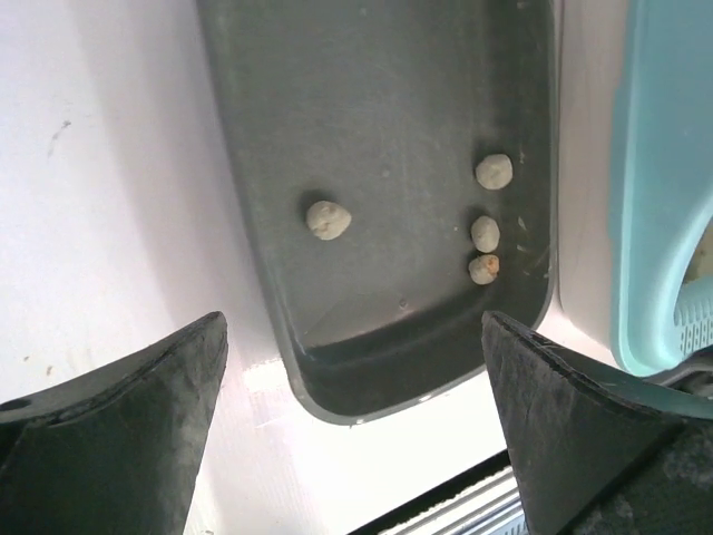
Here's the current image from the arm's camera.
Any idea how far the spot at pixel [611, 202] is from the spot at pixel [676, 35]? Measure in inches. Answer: Close to 5.0 inches.
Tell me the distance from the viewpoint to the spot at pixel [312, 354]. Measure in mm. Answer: Roughly 362 millimetres.
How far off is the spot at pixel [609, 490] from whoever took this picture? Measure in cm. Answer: I'd say 7.5 centimetres.
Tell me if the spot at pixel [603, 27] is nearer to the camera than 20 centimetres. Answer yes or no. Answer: No.
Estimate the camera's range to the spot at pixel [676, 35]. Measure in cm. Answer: Close to 31.6 centimetres.
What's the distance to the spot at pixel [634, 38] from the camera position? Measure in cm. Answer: Approximately 32.7 centimetres.
